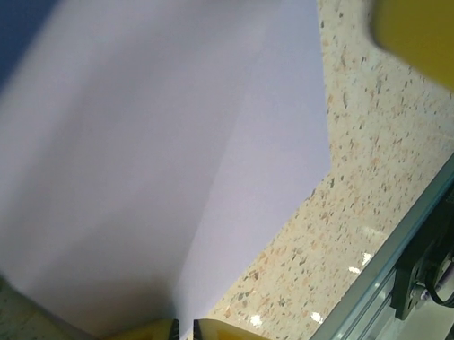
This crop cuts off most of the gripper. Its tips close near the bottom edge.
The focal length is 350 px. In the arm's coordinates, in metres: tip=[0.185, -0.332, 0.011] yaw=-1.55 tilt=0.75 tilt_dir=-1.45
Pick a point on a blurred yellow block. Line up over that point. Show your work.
Blurred yellow block: at (422, 33)
Where the gripper would land: (177, 330)
Error right in the picture ~ -0.007 m, after correcting for the viewing angle (in raw pixels, the point is right of the landing spot)
Error up in the picture ~ 0.070 m
Picture right, in the arm's axes = (cos(yaw), sin(yaw)) = (cos(-1.55), sin(-1.55)) = (0.021, -1.000)
Picture up, in the arm's axes = (-sin(yaw), cos(yaw)) = (1.000, 0.021)
Move = error right * picture right + error up * picture up = -0.007 * (0.021, -1.000) + 0.070 * (1.000, 0.021) = (0.070, 0.008) m
Target = tip + move = (0.185, -0.332) + (0.070, 0.008) = (0.255, -0.324) m
Distance to move = sqrt(0.070**2 + 0.008**2) = 0.070 m
Lined up already (within 0.02 m)? 0.070 >= 0.02, so no
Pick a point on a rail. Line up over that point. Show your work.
Rail: at (378, 269)
Where the gripper would land: (177, 330)
Error right in the picture ~ 0.162 m
Error up in the picture ~ -0.050 m, after correcting for the viewing angle (in raw pixels, the point is above the landing spot)
Picture right, in the arm's axes = (cos(yaw), sin(yaw)) = (cos(-1.55), sin(-1.55)) = (0.021, -1.000)
Picture up, in the arm's axes = (-sin(yaw), cos(yaw)) = (1.000, 0.021)
Move = error right * picture right + error up * picture up = 0.162 * (0.021, -1.000) + (-0.050) * (1.000, 0.021) = (-0.047, -0.163) m
Target = tip + move = (0.185, -0.332) + (-0.047, -0.163) = (0.138, -0.495) m
Distance to move = sqrt((-0.047)**2 + (-0.163)**2) = 0.170 m
Lined up already (within 0.02 m)? 0.170 >= 0.02, so no
